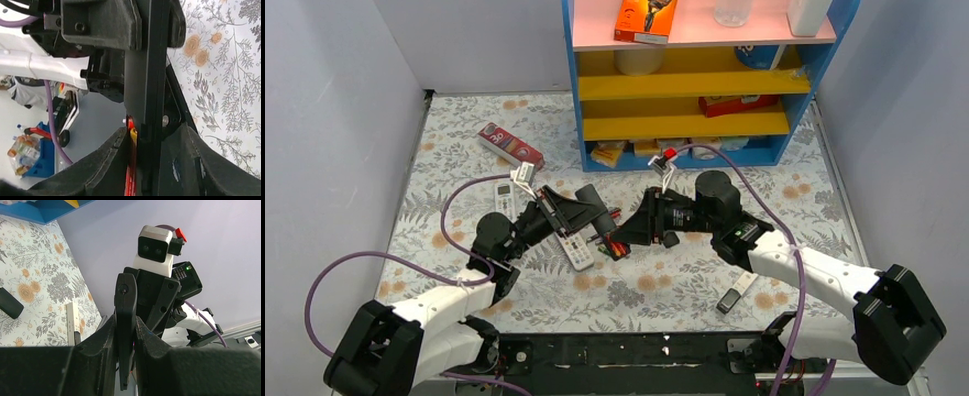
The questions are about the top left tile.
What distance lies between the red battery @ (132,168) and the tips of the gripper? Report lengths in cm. about 2.2 cm
